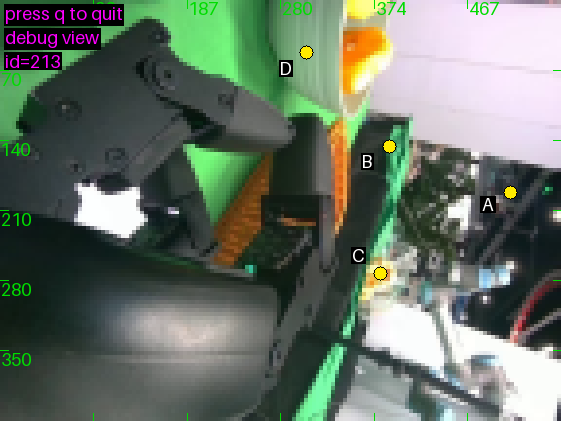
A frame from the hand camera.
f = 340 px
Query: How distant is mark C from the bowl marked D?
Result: around 0.87 m
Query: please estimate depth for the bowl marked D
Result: around 0.30 m
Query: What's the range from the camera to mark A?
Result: around 5.25 m
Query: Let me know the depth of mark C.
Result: around 1.06 m
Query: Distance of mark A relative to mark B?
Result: around 5.14 m
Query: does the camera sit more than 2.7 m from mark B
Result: no
